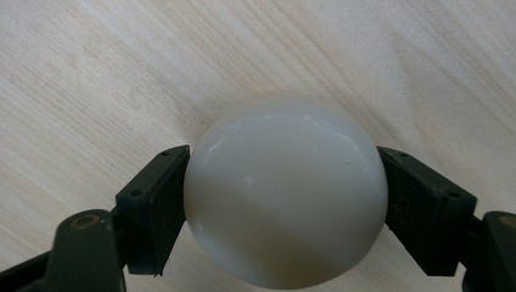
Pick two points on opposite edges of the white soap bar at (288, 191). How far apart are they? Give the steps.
Actual span ≈ 6.1 cm
Opposite edges: (185, 191), (386, 191)
Span in the image = 386 − 185 = 201 px
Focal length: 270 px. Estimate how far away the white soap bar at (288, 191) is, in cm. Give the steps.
Depth = focal length × actual span / span in the image = 270 × 6.1 / 201 = 8.2 cm
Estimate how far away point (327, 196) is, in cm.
7.6
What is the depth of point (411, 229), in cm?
7.5
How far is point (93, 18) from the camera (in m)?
0.100
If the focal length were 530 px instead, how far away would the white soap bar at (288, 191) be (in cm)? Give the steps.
Depth = focal length × actual span / span in the image = 530 × 6.1 / 201 = 16.1 cm
